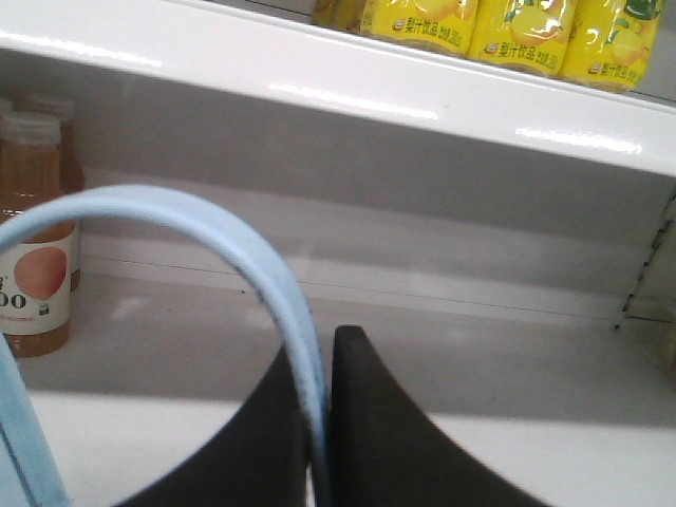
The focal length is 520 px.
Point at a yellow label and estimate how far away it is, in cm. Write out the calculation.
Pixel: (522, 34)
Endpoints: (477, 19), (567, 39)
Apparent span = sqrt((567 - 477)^2 + (39 - 19)^2) = 92 px
Actual span ≈ 5.1 cm
Distance from the camera = focal length * actual span / apparent span = 520 * 5.1 / 92 = 28.8 cm
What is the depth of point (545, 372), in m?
0.580
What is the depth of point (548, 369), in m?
0.588
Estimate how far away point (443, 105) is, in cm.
21.7
